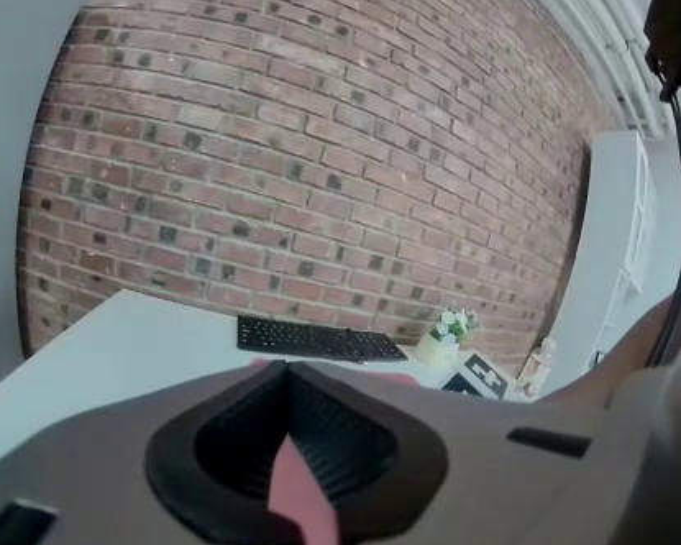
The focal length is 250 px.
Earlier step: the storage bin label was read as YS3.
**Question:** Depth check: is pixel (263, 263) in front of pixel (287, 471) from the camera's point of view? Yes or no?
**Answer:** no

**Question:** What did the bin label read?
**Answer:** It read YS3.

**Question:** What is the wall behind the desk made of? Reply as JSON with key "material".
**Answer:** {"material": "brick"}

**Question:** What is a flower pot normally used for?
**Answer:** It is used to hold and display flowers or plants.

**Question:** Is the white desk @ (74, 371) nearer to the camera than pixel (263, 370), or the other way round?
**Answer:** pixel (263, 370)

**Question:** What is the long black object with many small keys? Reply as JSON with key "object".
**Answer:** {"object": "keyboard"}

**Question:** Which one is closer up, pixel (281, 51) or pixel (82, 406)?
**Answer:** pixel (82, 406)

